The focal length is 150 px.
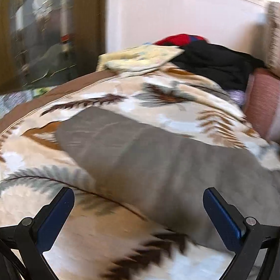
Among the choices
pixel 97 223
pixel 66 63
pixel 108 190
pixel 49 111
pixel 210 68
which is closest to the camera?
pixel 97 223

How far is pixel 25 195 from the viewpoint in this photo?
172 millimetres

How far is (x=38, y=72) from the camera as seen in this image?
23.82 inches

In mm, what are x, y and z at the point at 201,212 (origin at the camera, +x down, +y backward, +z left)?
(82, -148, -70)

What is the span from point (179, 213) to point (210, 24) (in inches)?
31.04

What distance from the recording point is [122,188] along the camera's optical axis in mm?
189

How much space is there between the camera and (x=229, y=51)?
0.489 m

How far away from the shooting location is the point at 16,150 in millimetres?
231

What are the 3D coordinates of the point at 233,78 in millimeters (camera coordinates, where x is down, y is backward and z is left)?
(-228, -452, -340)

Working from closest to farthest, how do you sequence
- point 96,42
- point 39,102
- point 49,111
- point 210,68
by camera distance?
point 49,111, point 39,102, point 210,68, point 96,42

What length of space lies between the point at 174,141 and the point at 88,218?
0.175m

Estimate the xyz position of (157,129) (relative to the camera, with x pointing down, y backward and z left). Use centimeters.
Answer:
(-1.9, -27.7, -3.2)

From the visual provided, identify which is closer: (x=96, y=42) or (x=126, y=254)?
(x=126, y=254)

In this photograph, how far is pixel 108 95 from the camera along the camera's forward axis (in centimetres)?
41.0

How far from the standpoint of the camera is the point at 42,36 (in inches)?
20.13

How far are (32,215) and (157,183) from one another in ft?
0.597

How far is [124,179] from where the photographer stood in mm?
196

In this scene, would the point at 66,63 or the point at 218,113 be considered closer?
the point at 218,113

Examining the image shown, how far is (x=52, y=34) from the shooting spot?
550 millimetres

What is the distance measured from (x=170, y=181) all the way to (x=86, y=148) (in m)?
0.134

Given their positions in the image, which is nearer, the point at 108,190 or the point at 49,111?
the point at 108,190

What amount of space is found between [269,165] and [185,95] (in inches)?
11.59

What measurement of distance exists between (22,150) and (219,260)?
1.237 feet
